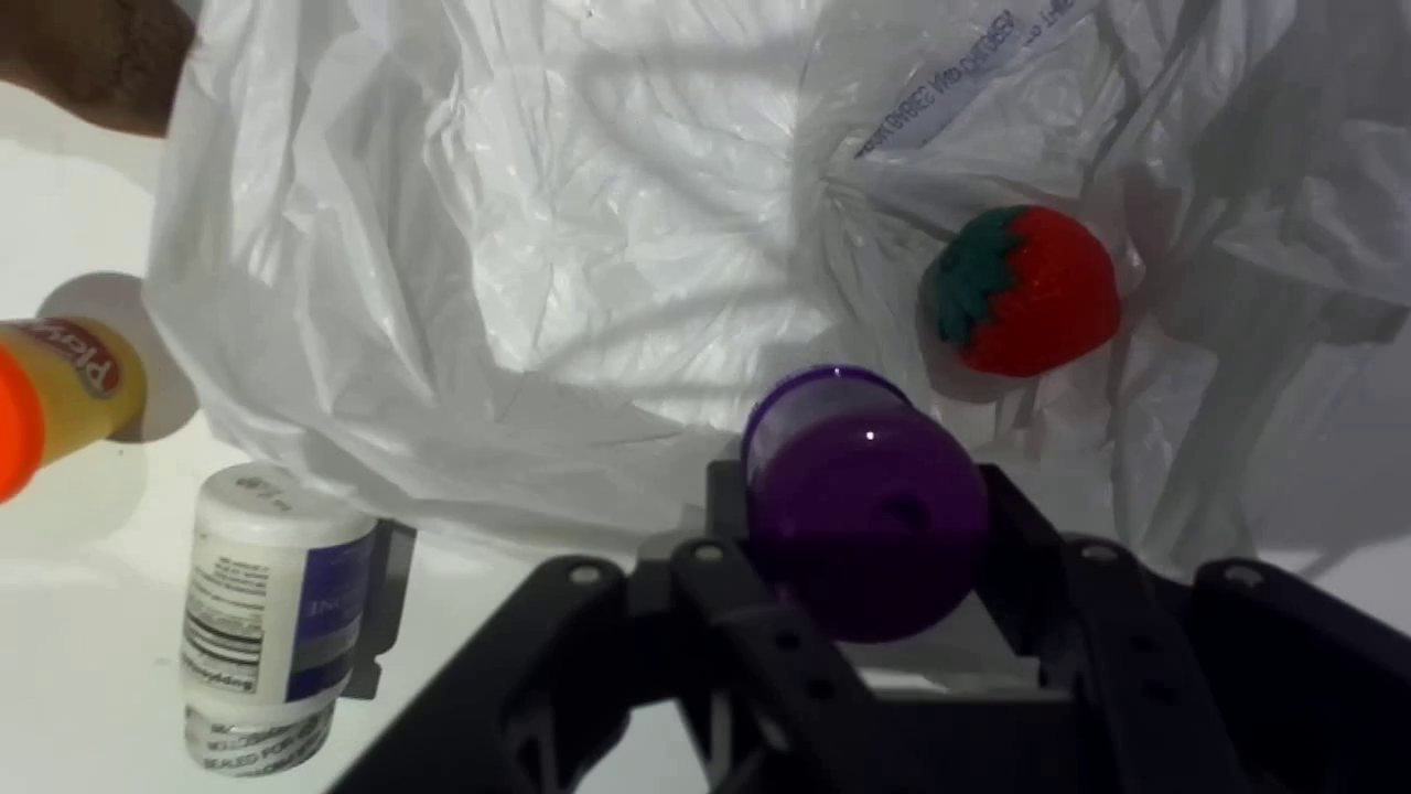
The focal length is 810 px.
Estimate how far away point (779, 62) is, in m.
0.222
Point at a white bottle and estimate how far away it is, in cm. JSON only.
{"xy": [275, 619], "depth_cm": 21.7}
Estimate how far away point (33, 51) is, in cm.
18.0
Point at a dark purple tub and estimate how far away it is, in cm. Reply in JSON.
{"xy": [864, 519], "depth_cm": 14.5}
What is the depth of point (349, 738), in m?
0.279
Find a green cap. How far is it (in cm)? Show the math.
Location: (973, 280)
Opposite edges: (937, 329), (1020, 206)
Size in pixels = √((1020 − 937)² + (329 − 206)²) = 148 px
Real size ≈ 3.8 cm
Distance = focal length × real size ÷ size in pixels = 810 × 3.8 ÷ 148 = 20.8 cm
